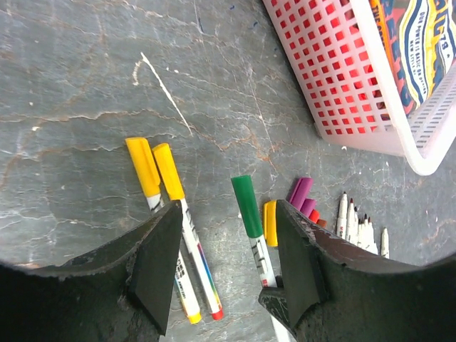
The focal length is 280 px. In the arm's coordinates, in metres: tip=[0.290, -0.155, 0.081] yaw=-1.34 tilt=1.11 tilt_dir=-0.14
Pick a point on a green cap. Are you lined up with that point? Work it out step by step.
Green cap: at (243, 185)
Going straight down, the gripper lands at: (171, 205)
Error right in the picture: about 0.017 m
Error up in the picture: about 0.011 m
Picture right, in the arm's axes = (cos(yaw), sin(yaw)) = (cos(-1.34), sin(-1.34)) = (0.229, -0.973)
Picture up, in the arm's axes = (-sin(yaw), cos(yaw)) = (0.973, 0.229)
Move = error right * picture right + error up * picture up = 0.017 * (0.229, -0.973) + 0.011 * (0.973, 0.229) = (0.015, -0.014) m
Target = tip + move = (0.290, -0.155) + (0.015, -0.014) = (0.305, -0.169) m
Length of the move = sqrt(0.015^2 + (-0.014)^2) = 0.021 m
Lined up (within 0.02 m)? 0.021 >= 0.02, so no
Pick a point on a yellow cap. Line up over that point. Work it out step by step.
Yellow cap: at (138, 146)
Going straight down, the gripper lands at: (171, 205)
Error right in the picture: about -0.030 m
Error up in the picture: about 0.039 m
Picture right, in the arm's axes = (cos(yaw), sin(yaw)) = (cos(-1.34), sin(-1.34)) = (0.229, -0.973)
Picture up, in the arm's axes = (-sin(yaw), cos(yaw)) = (0.973, 0.229)
Move = error right * picture right + error up * picture up = -0.030 * (0.229, -0.973) + 0.039 * (0.973, 0.229) = (0.031, 0.038) m
Target = tip + move = (0.290, -0.155) + (0.031, 0.038) = (0.321, -0.117) m
Length of the move = sqrt(0.031^2 + 0.038^2) = 0.049 m
Lined up before the move (within 0.02 m)? 0.049 >= 0.02, so no
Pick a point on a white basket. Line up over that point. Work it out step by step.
White basket: at (338, 60)
Going straight down, the gripper lands at: (171, 205)
Error right in the picture: about 0.112 m
Error up in the picture: about 0.118 m
Picture right, in the arm's axes = (cos(yaw), sin(yaw)) = (cos(-1.34), sin(-1.34)) = (0.229, -0.973)
Picture up, in the arm's axes = (-sin(yaw), cos(yaw)) = (0.973, 0.229)
Move = error right * picture right + error up * picture up = 0.112 * (0.229, -0.973) + 0.118 * (0.973, 0.229) = (0.140, -0.082) m
Target = tip + move = (0.290, -0.155) + (0.140, -0.082) = (0.430, -0.237) m
Length of the move = sqrt(0.140^2 + (-0.082)^2) = 0.162 m
Lined up before the move (within 0.02 m)? 0.162 >= 0.02, so no
